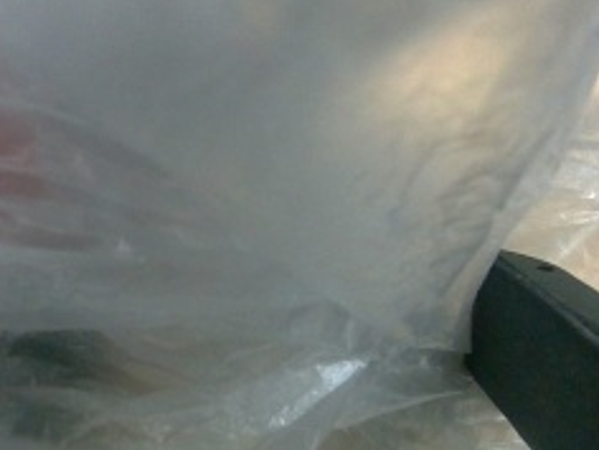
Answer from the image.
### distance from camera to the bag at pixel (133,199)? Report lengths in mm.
89

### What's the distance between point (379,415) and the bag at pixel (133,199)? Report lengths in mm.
52

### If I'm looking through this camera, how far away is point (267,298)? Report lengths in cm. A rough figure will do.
9

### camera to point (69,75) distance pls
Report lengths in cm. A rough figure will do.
10

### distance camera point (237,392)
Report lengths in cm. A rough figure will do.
8

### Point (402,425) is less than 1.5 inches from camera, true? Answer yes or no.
no

